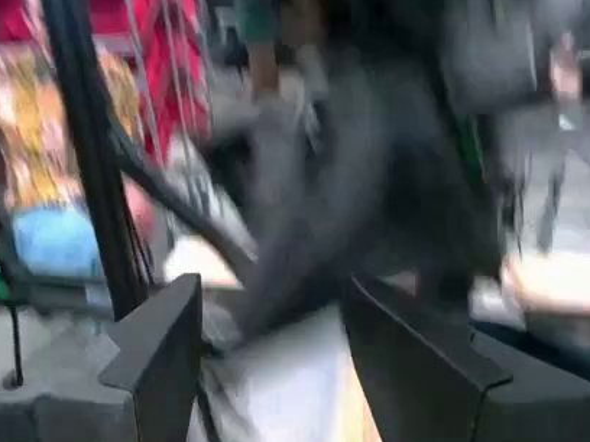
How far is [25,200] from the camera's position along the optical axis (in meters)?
1.413

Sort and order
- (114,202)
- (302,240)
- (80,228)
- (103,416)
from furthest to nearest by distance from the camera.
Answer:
(80,228)
(114,202)
(302,240)
(103,416)

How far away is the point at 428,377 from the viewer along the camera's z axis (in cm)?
7.3

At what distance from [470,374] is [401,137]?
0.082m

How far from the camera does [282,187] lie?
0.512 feet

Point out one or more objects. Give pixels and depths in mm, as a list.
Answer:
- dark backpack [381,169]: 133 mm

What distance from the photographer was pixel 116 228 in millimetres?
501

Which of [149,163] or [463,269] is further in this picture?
[149,163]

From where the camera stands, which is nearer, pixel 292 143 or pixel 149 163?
pixel 292 143

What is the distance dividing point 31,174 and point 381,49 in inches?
60.25

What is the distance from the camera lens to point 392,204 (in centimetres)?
13.5

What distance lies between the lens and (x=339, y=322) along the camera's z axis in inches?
5.33

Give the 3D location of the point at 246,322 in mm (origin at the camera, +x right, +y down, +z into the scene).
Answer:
(-14, 28, 128)

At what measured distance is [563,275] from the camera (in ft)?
2.087

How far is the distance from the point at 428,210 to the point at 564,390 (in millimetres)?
78

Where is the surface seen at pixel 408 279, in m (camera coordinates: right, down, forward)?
(0.033, 0.017, 0.146)

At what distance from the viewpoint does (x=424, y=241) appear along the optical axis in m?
0.144
